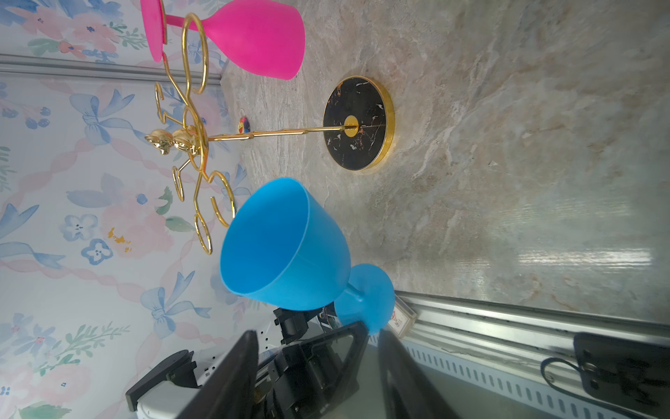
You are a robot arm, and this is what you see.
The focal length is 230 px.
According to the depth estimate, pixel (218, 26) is 266 millimetres from the camera.
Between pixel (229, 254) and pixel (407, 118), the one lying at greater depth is pixel (407, 118).
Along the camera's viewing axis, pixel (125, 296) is 644 millimetres out.
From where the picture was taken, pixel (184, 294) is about 733 millimetres away.
